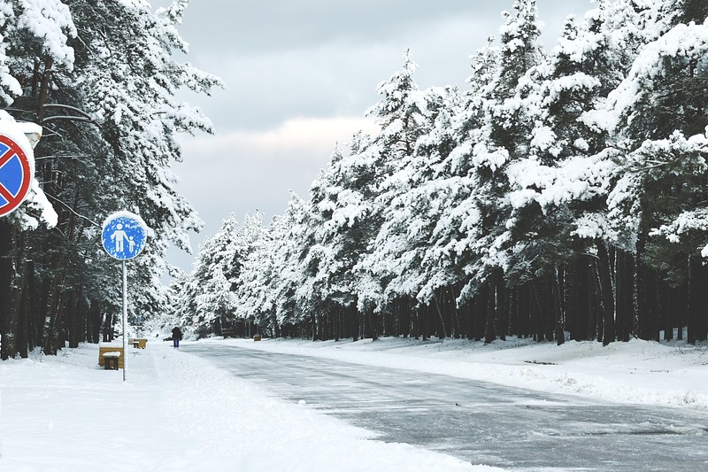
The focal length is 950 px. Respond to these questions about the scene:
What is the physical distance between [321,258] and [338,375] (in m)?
44.4

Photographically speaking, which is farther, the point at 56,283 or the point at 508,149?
the point at 508,149

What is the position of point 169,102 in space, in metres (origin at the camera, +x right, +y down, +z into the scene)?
(-5.62, -4.08, 29.22)

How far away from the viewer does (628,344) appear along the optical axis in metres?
33.0

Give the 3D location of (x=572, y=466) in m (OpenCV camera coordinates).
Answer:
(2.01, 2.12, 8.63)

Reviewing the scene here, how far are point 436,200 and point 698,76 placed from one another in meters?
19.4

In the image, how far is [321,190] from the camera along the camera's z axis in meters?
73.5

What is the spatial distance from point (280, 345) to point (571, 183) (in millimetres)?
45014

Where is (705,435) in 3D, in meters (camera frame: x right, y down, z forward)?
(4.08, 2.31, 10.78)

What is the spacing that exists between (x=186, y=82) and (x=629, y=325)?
99.8ft

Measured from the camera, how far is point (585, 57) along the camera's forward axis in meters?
33.9

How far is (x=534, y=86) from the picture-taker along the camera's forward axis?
3516 centimetres

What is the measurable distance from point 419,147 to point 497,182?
36.2ft

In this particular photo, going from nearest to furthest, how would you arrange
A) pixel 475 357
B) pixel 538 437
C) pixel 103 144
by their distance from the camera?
pixel 538 437
pixel 103 144
pixel 475 357

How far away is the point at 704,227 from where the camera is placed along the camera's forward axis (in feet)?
88.3

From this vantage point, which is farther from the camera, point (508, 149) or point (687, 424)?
point (508, 149)

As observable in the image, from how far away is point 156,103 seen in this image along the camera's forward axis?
28767mm

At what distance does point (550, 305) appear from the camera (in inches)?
2207

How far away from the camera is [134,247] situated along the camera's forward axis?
20337mm

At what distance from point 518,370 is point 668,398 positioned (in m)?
9.23

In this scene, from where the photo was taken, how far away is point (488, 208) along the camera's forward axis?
3997 cm

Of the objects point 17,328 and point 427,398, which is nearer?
point 427,398

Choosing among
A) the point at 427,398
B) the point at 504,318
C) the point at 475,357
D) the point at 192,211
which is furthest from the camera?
the point at 504,318
